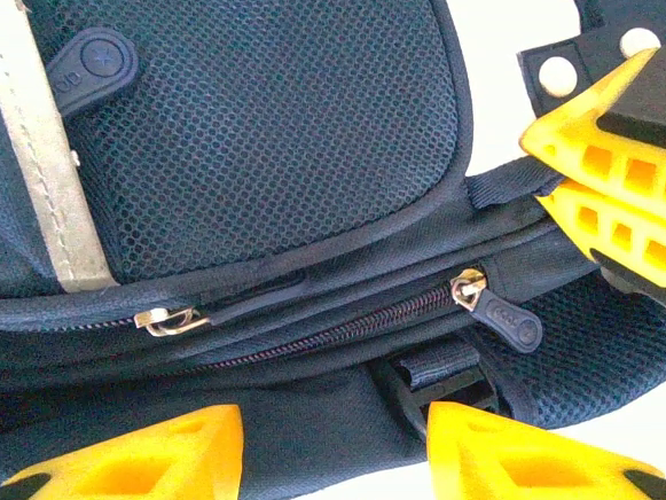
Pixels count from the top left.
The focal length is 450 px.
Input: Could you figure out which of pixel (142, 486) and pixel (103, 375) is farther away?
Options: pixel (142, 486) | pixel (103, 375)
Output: pixel (103, 375)
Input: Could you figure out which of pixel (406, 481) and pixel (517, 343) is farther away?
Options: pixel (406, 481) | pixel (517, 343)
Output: pixel (406, 481)
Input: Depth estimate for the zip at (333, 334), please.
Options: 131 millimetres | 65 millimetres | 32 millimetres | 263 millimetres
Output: 131 millimetres
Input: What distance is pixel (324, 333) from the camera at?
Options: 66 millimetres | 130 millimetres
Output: 130 millimetres
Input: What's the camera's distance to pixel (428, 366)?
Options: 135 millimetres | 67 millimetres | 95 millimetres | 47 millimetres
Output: 135 millimetres
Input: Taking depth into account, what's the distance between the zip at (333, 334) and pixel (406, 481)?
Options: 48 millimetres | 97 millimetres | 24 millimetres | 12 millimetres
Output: 97 millimetres
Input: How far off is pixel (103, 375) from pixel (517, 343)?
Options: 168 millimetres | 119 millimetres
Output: 119 millimetres
